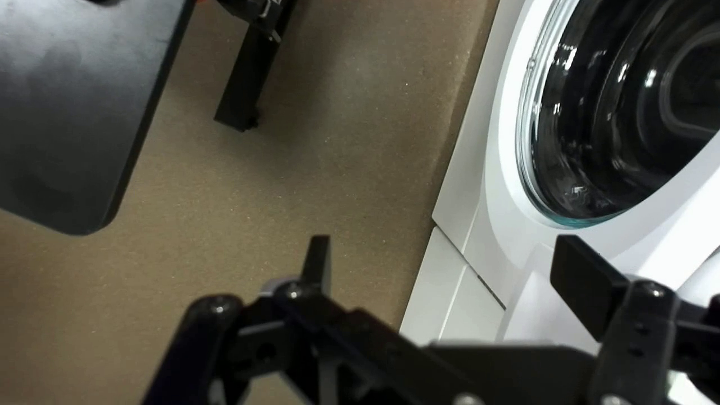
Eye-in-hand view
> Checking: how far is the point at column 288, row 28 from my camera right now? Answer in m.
Roughly 0.915 metres.
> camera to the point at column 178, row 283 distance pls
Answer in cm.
Close to 102.8 centimetres.
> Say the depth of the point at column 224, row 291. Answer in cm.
It's 103.8 centimetres away.
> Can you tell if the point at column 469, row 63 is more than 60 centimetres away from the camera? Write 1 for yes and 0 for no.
1
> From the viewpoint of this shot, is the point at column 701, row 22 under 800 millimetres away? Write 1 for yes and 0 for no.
1
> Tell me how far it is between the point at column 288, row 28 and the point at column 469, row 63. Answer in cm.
About 41.7 centimetres.
